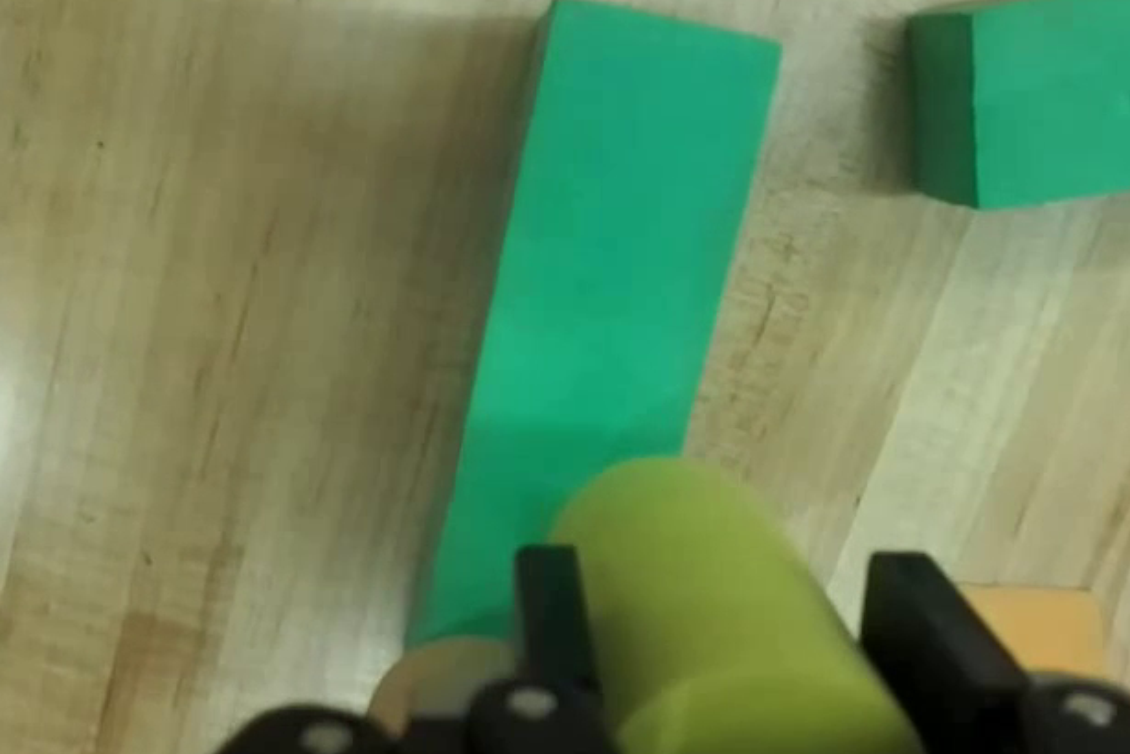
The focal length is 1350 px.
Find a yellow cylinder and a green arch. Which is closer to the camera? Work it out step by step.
Yellow cylinder: pixel (741, 681), depth ≈ 14.1 cm
Green arch: pixel (625, 249), depth ≈ 21.8 cm
Depths: 14.1 < 21.8
Answer: yellow cylinder
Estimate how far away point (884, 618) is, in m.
0.16
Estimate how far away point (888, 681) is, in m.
0.16
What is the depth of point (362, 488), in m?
0.31
